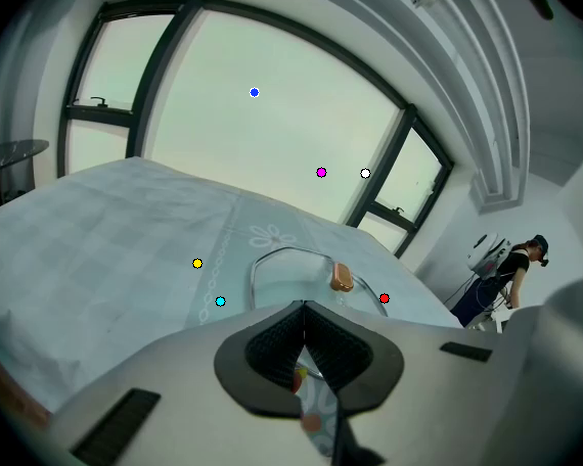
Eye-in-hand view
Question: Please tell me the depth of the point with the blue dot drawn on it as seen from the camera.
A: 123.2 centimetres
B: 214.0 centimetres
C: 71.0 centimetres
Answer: C: 71.0 centimetres

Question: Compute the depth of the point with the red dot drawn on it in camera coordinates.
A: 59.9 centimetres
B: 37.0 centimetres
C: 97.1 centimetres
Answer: B: 37.0 centimetres

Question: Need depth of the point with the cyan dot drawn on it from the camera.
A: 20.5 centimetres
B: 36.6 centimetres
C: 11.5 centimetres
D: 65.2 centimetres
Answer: A: 20.5 centimetres

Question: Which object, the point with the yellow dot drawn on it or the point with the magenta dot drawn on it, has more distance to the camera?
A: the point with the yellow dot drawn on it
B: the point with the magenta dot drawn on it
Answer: B: the point with the magenta dot drawn on it

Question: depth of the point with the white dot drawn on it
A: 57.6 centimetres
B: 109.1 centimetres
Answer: B: 109.1 centimetres

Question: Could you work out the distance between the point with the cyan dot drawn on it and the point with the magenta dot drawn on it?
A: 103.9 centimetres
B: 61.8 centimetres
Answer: A: 103.9 centimetres

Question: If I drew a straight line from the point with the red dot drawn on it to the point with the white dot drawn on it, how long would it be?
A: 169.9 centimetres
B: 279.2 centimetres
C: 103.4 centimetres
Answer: C: 103.4 centimetres

